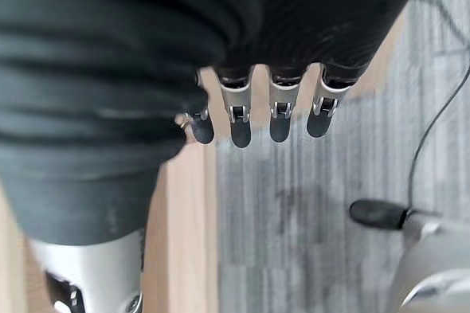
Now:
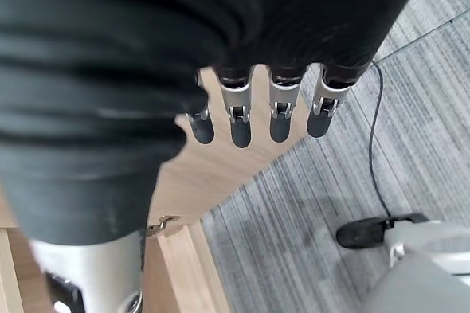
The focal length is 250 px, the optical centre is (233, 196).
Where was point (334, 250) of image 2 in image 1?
[340, 221]
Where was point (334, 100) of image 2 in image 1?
on the gripper
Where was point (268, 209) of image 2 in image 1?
[293, 159]
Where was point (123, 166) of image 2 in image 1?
on the gripper
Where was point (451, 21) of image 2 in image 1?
out of view
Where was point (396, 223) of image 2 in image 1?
[416, 215]
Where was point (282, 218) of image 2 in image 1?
[303, 173]
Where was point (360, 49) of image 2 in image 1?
on the gripper
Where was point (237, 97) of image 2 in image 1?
on the gripper
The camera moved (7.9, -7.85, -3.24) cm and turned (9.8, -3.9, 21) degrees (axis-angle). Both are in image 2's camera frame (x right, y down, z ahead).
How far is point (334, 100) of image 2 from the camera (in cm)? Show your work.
Match in image 1: it moves with the camera, so can't triangulate
Estimated depth: about 14.0 cm
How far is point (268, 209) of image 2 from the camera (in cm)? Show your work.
Match in image 1: (293, 159)
Lens distortion: small
With the camera's turn undone = (293, 159) rotated by (-9.8, 3.9, -21) degrees = (300, 179)
Parallax in x = 300 - 268 = 32 px
Pixels from centre = 300 - 233 = 67 px
Depth = (focal length * move right - pixels from centre * move ahead) / parallax = (250 * 7.9 - 67 * (-3.24)) / 32 = (1975 - (-217.08)) / 32 = 2192.08 / 32 = 68.5 cm
